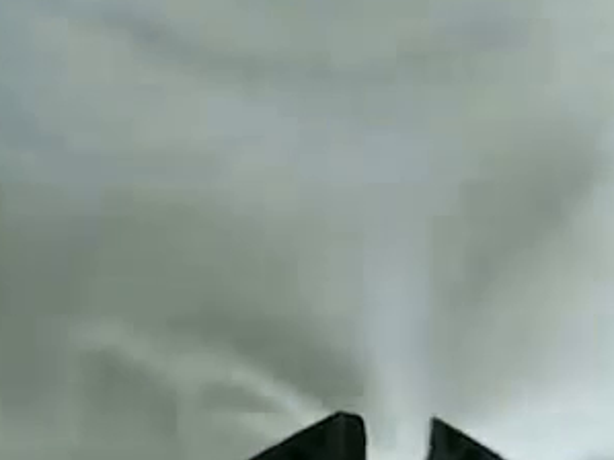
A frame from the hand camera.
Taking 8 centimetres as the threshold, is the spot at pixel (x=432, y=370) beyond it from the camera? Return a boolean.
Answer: true
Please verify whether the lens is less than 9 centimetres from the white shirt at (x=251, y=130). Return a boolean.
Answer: false
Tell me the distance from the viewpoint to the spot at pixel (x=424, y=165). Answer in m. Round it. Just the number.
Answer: 0.14
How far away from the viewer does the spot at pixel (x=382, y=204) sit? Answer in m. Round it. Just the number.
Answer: 0.14
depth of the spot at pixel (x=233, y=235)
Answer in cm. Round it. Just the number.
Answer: 14
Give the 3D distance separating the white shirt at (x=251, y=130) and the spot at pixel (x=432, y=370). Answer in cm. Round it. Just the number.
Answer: 5
